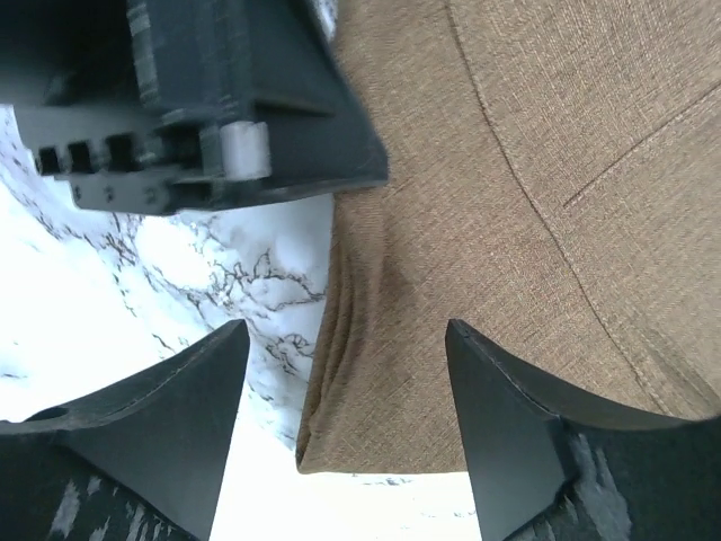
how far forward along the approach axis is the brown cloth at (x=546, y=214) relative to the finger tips 63 mm
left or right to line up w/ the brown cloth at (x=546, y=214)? right
